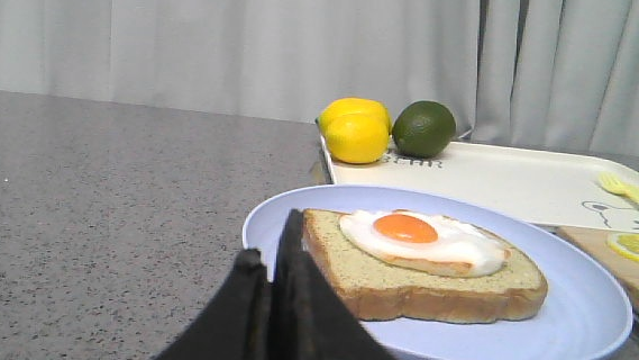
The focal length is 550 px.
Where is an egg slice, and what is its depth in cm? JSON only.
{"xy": [435, 244], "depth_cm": 33.6}
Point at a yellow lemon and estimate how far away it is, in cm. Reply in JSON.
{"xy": [348, 105], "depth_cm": 64.5}
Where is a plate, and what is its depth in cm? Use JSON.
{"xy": [580, 326], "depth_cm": 31.4}
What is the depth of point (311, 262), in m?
0.106
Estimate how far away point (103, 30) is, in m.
0.743
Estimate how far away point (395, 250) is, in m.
0.330
